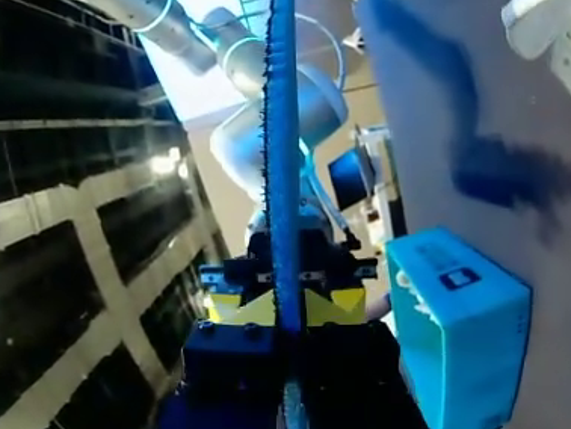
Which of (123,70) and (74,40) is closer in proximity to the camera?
(74,40)

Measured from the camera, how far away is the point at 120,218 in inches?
172.60

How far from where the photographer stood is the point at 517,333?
34.0 cm

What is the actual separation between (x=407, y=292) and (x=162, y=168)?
17.657 feet

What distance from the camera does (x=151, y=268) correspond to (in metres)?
4.885

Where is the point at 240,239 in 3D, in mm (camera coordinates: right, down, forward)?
(-366, 210, 2624)

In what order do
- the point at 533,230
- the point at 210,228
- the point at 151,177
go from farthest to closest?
the point at 210,228 > the point at 151,177 > the point at 533,230

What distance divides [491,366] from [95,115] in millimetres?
5051

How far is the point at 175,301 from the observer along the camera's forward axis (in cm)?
536.6

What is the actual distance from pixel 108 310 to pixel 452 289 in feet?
14.981

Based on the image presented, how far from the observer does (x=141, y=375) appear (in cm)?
412.7

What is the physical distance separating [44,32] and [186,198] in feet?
13.008

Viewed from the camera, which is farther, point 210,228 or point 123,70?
point 210,228

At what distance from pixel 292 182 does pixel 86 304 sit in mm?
4484

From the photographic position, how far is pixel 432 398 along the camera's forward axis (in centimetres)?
53.1

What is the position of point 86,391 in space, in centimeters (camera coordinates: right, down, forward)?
(-251.7, 239.5, 306.4)

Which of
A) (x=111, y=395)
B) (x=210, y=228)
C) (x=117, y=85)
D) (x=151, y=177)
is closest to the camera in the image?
(x=111, y=395)

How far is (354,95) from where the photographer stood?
2184 mm

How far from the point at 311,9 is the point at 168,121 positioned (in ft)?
14.428

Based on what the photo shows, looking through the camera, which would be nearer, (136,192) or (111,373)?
(111,373)

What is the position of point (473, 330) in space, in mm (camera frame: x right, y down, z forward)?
(236, 157, 340)

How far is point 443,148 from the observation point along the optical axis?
1.804ft

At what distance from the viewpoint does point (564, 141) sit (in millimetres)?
219
